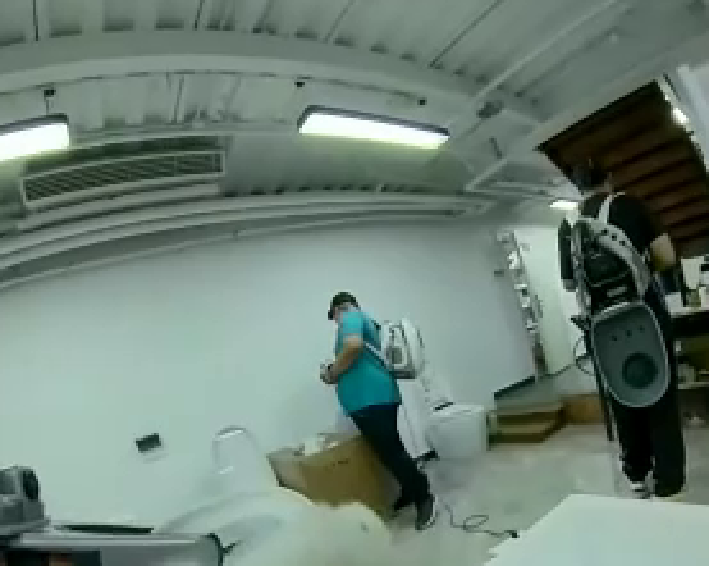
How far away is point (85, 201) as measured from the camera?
7.413 ft

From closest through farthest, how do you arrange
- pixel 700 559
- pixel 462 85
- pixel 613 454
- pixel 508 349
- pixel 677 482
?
pixel 700 559 < pixel 677 482 < pixel 613 454 < pixel 462 85 < pixel 508 349

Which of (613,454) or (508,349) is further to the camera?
(508,349)

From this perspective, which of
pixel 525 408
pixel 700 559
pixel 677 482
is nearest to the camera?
pixel 700 559

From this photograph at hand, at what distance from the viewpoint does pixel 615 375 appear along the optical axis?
5.024 feet

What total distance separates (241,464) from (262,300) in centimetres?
130.9

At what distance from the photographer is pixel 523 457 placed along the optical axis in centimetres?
264.4

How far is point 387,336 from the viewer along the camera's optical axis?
8.094 feet

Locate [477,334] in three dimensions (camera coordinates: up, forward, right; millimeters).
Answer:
(-515, 4179, 1354)

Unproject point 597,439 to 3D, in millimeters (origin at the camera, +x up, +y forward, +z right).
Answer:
(-1062, 2476, 1881)

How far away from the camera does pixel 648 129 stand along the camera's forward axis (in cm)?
314.2

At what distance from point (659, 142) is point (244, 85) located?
336.9 centimetres

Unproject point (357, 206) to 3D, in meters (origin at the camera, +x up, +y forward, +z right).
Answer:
(0.661, 3.485, 0.020)

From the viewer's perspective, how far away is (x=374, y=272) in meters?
3.772

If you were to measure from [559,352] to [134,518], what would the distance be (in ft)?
16.471

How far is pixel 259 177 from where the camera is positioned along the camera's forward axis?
3220 mm

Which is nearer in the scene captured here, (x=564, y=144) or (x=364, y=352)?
(x=364, y=352)

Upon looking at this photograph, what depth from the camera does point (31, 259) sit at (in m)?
2.365

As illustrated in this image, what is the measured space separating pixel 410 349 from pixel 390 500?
3.338 ft

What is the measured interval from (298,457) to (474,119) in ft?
9.869

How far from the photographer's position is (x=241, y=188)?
10.740 ft

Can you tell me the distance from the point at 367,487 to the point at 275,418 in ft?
3.146

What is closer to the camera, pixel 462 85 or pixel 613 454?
pixel 613 454
